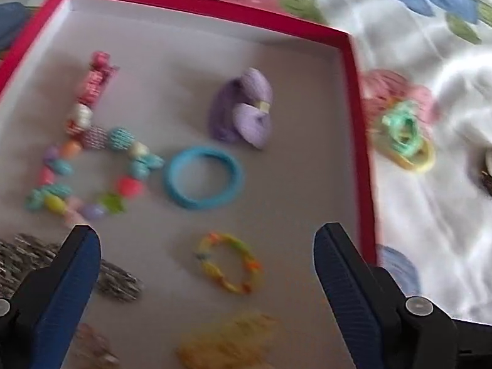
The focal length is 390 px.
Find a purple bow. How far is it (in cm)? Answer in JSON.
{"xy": [240, 106], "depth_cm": 21.5}
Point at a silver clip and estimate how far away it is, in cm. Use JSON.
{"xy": [24, 254], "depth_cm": 16.1}
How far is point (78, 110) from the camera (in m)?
0.200
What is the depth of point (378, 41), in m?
0.323
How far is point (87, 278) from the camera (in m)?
0.095
